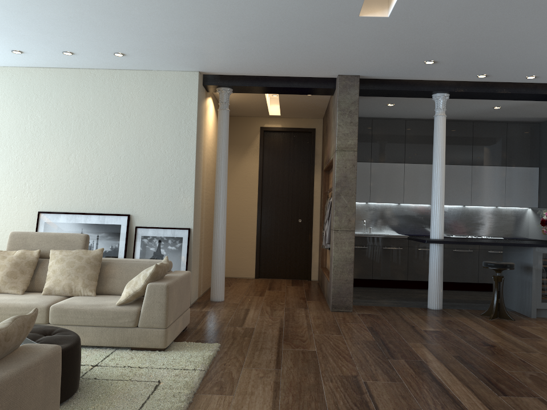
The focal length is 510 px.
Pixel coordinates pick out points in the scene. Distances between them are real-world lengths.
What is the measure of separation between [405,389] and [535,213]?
22.3 ft

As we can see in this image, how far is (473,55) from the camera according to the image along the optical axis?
5504 mm

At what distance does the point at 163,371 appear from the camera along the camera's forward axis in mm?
3722

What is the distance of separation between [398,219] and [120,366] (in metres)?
6.65

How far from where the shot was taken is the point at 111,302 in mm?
4380

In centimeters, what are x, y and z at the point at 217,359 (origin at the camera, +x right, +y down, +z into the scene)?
(-45, 126, 413)

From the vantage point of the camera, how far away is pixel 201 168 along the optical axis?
6.92 m

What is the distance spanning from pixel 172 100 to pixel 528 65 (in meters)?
4.28

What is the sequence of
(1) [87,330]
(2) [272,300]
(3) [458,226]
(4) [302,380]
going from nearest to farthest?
1. (4) [302,380]
2. (1) [87,330]
3. (2) [272,300]
4. (3) [458,226]

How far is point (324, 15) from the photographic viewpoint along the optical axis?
453 centimetres

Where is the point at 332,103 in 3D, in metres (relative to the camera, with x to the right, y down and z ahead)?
(0.84, -1.44, 7.21)

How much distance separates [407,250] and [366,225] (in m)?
1.07

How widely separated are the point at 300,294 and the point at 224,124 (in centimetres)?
279

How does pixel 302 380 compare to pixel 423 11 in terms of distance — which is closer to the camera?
pixel 302 380

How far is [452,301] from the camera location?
747cm

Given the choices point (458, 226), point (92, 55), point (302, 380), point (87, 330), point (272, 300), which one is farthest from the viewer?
point (458, 226)

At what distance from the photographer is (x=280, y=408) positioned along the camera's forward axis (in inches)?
123

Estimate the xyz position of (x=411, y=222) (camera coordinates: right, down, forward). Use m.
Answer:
(2.57, 0.33, 9.39)

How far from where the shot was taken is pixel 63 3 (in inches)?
176

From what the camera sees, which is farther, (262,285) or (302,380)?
(262,285)

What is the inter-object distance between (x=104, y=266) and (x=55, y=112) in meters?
2.70

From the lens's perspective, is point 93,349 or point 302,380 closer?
point 302,380

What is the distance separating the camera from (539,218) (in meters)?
8.92
